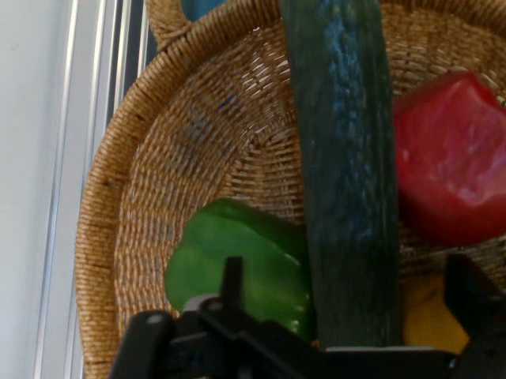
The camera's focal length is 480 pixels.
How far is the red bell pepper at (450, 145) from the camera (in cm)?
21.2
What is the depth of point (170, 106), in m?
0.271
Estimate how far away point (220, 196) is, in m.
0.303
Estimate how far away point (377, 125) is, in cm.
18.0
